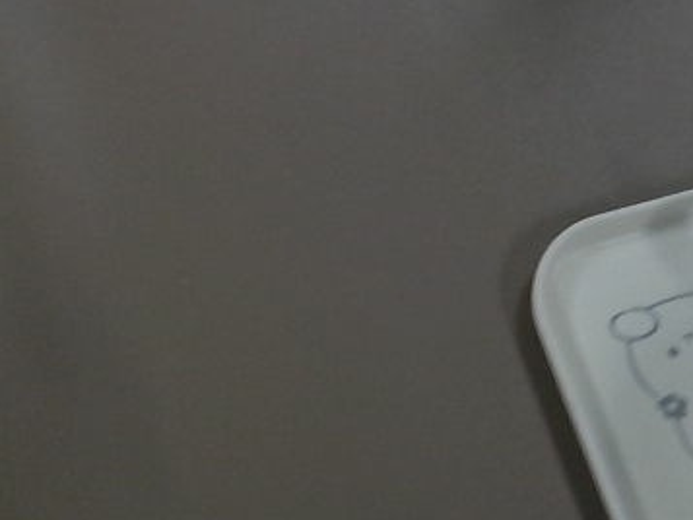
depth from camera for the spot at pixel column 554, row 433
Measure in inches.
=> 12.6 inches.
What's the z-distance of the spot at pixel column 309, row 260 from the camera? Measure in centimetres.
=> 33.6 centimetres.
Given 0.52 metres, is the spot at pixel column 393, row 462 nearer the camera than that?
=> Yes.
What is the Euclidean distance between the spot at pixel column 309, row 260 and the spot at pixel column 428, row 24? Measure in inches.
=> 4.4 inches.
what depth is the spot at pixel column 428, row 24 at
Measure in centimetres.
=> 36.6 centimetres.
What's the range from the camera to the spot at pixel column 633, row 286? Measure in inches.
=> 13.2 inches.
